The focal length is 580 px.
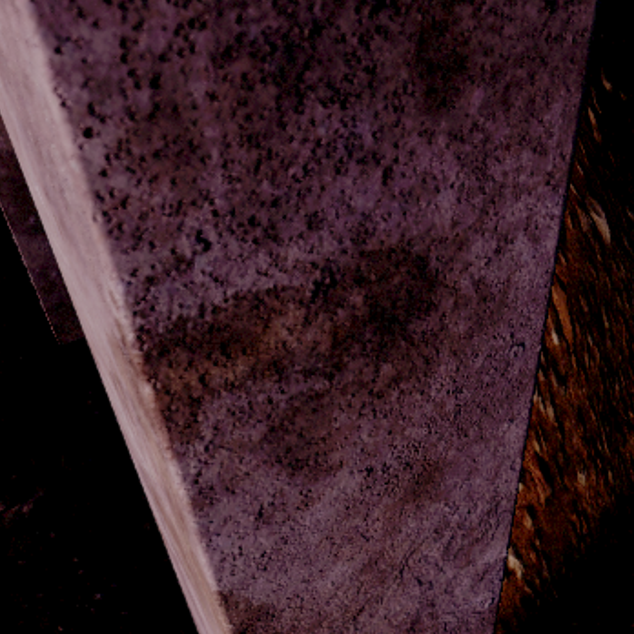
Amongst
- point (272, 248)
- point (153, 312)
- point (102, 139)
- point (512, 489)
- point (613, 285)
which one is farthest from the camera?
point (613, 285)

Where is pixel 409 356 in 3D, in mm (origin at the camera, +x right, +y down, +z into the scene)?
(119, 54, 784)

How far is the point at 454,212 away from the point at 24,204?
5177 millimetres

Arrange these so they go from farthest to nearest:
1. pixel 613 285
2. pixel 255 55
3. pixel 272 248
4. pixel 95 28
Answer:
pixel 613 285, pixel 272 248, pixel 255 55, pixel 95 28

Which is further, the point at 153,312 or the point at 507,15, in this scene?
the point at 507,15

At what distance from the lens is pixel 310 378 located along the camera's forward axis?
703mm

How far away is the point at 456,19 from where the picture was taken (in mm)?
604

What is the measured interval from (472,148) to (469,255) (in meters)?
0.14

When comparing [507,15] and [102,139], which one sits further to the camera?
[507,15]

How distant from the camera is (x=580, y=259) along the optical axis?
3102mm

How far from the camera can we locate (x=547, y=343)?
292 cm

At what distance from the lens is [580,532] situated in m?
3.10

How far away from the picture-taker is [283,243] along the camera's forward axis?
0.60m

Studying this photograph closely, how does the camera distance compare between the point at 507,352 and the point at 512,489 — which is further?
the point at 512,489

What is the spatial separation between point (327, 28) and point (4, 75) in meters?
0.38

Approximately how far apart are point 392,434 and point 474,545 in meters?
0.45

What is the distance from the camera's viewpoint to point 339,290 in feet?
2.20

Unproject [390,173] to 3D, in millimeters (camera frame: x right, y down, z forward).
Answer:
(76, -150, 640)

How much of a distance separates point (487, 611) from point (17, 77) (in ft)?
4.44

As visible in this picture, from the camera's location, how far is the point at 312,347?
683mm

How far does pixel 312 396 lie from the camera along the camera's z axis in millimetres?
718

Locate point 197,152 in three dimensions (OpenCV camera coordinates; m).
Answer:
(-0.11, -0.14, 0.51)

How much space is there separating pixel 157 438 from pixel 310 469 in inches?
8.7
